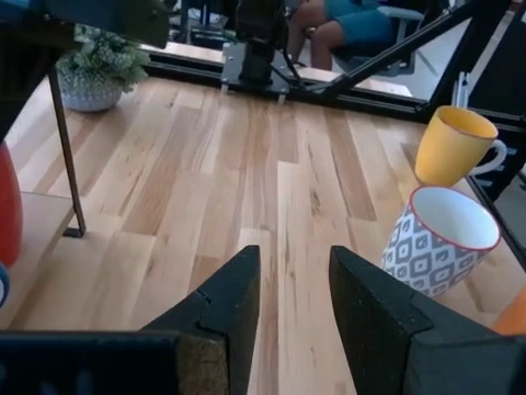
- How far away from the viewer does the patterned mug at (454, 247) sit in m? Tell me briefly.
- Along the camera's viewing axis, the patterned mug at (454, 247) is 0.298 metres out.
- If the gripper were to line up with the patterned mug at (454, 247), would it shift left or right? Tell me briefly.
- For alignment with the patterned mug at (454, 247), the direction of travel is right.
